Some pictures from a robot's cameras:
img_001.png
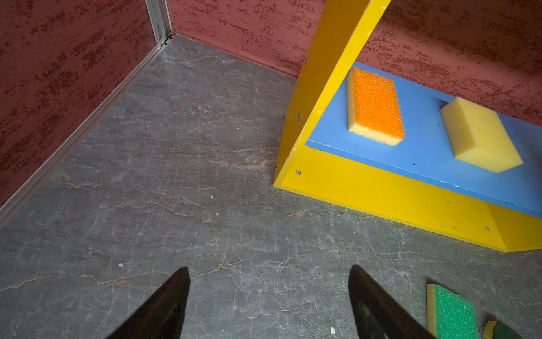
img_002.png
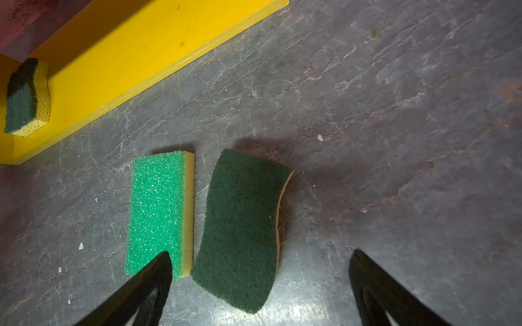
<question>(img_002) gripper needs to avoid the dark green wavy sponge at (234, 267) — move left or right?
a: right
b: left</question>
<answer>a</answer>
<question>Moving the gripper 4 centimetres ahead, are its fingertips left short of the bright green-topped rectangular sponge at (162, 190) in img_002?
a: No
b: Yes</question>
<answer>b</answer>
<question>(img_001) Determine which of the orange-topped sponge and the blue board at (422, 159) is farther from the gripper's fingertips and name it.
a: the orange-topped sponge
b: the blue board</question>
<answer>b</answer>
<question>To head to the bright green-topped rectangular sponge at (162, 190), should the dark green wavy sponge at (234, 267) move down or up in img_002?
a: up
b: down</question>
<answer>a</answer>
